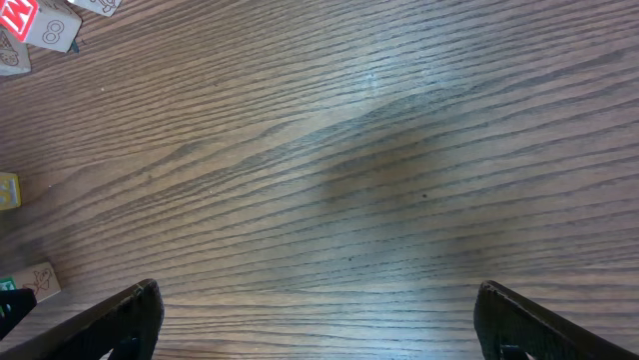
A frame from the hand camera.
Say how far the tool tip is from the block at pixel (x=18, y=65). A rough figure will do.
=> 12 inches
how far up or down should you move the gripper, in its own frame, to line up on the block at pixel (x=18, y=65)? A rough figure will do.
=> up 2 inches
